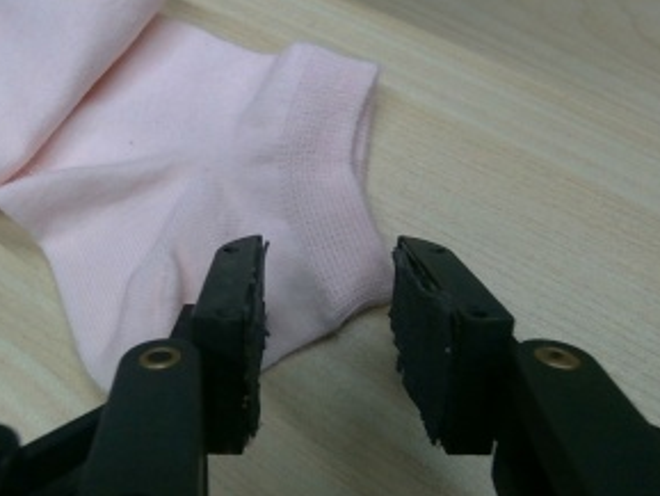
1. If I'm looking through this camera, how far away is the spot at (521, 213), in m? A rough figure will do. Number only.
0.13
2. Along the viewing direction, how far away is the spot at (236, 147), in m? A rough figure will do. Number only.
0.13
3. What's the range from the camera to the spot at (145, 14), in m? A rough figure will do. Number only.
0.13
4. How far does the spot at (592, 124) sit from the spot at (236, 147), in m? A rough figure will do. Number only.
0.10
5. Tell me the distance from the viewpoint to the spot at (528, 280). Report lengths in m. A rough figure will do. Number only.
0.12
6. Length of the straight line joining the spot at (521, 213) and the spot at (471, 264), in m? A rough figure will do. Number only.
0.02
